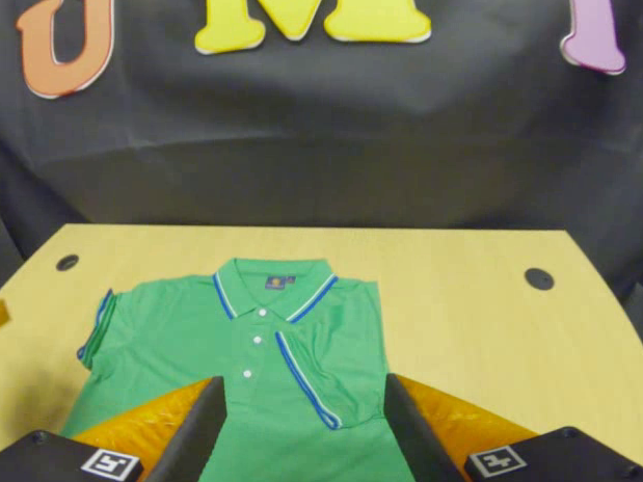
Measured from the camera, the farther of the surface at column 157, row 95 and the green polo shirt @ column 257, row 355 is the surface at column 157, row 95.
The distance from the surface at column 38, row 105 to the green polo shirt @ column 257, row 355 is 0.689 meters.
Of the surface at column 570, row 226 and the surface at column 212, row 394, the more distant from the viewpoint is the surface at column 570, row 226.
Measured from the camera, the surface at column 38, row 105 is 0.437 meters away.
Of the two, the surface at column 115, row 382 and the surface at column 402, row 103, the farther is the surface at column 402, row 103.
